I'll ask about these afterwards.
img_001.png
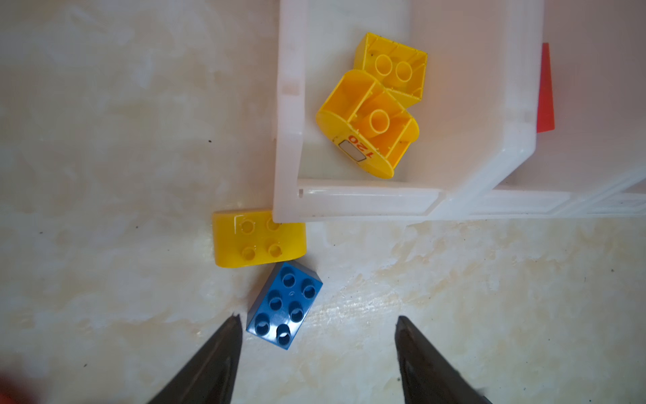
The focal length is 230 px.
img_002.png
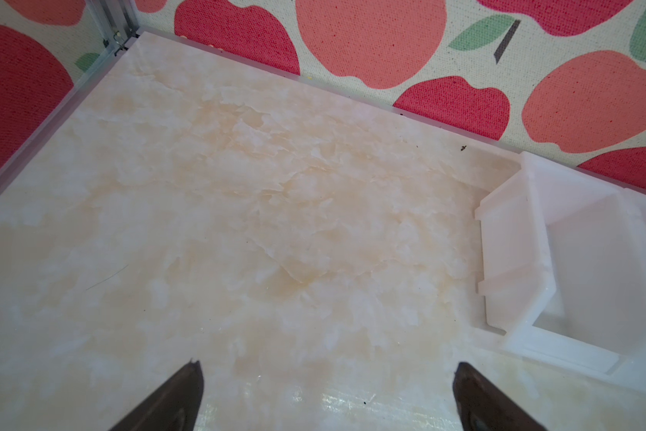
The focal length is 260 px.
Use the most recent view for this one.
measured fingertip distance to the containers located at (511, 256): 24 cm.
